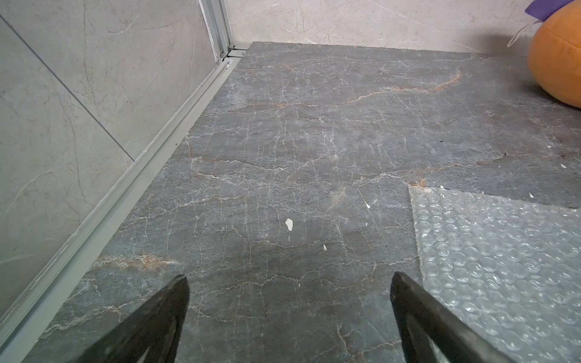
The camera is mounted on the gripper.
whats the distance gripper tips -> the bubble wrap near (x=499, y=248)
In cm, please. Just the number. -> 16.9
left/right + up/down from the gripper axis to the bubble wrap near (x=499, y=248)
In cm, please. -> right: 15.9, down: 2.7
